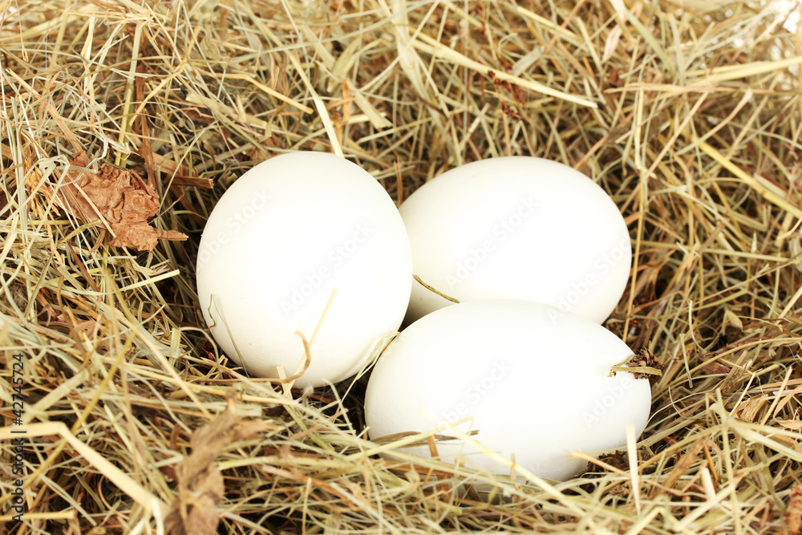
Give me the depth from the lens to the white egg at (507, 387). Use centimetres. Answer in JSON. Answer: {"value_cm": 16.4}
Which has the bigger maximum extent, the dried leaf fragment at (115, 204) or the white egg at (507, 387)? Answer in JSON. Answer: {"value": "white egg"}
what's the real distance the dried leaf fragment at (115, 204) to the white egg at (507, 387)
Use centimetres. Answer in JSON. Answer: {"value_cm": 9.0}
